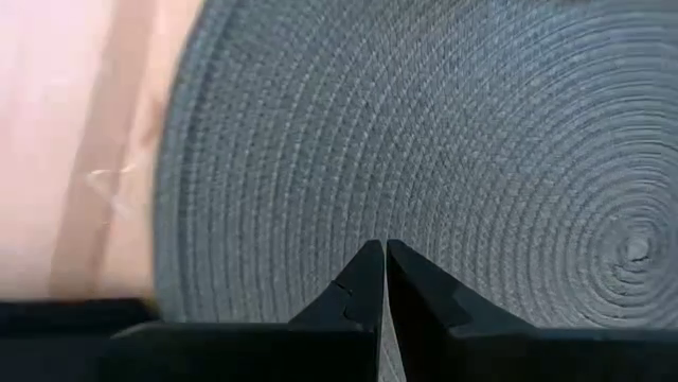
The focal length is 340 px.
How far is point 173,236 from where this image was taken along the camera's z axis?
0.383 ft

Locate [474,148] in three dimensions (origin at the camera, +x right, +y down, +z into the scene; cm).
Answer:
(4.9, -1.7, 12.7)

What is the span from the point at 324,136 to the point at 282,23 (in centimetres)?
3.9

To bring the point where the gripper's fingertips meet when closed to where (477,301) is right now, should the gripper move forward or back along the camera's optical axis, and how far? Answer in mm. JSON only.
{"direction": "back", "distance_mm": 44}

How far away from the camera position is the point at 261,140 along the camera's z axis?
117 millimetres

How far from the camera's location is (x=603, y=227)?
14.0 centimetres

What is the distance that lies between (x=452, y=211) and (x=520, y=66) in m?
0.059

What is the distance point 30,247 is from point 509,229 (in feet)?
0.559

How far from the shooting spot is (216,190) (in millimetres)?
118

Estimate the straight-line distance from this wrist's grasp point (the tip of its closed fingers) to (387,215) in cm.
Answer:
2.1

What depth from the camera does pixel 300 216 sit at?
122 mm

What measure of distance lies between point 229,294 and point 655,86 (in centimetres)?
18.1

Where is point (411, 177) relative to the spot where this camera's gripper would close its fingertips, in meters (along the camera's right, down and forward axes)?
(0.015, -0.025, 0.016)

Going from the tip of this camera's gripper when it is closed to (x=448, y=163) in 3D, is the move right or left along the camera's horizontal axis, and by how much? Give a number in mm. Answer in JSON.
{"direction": "right", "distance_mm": 29}

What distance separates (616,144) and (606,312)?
0.235 ft

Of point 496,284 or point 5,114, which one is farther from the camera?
point 496,284

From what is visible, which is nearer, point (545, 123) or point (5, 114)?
point (5, 114)

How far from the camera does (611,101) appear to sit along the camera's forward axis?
0.431 ft

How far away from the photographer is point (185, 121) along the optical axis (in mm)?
113

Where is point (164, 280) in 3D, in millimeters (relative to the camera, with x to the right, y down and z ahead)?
(-62, 30, 118)

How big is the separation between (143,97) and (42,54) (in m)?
0.031

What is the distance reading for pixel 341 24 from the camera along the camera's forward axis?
0.115 metres

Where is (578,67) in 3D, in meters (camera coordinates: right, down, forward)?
(0.089, -0.048, 0.128)

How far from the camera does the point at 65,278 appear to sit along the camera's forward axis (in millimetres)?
116
